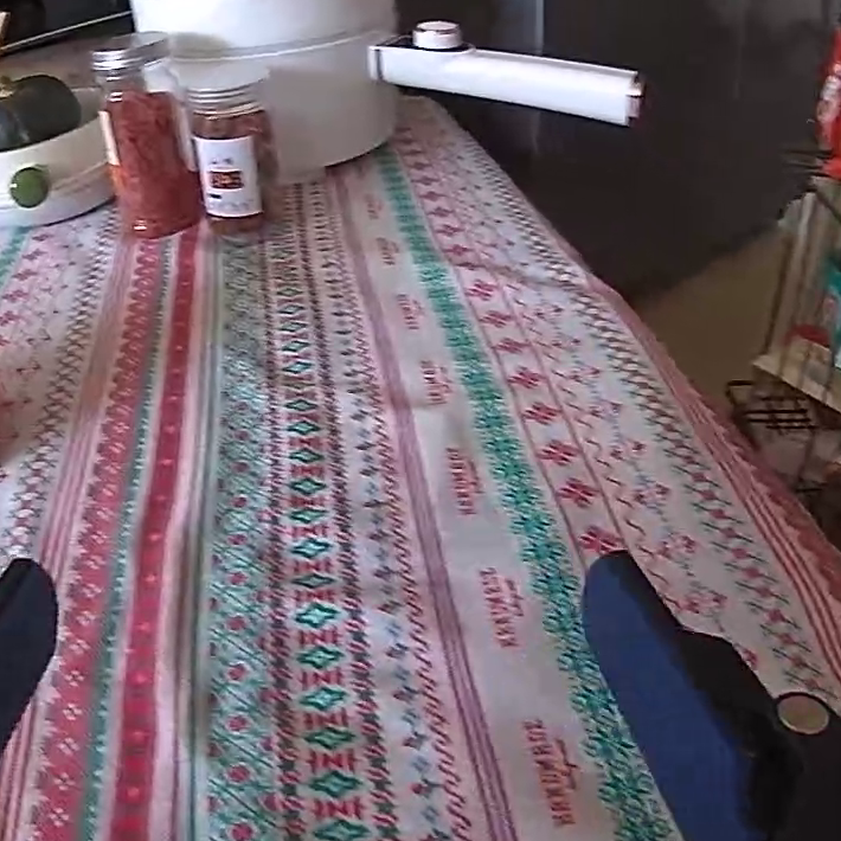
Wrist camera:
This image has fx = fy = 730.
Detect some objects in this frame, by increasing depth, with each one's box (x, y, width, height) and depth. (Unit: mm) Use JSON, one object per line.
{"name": "glass spice jar", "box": [180, 62, 96, 169], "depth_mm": 479}
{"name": "glass spice jar", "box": [90, 33, 111, 205], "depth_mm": 531}

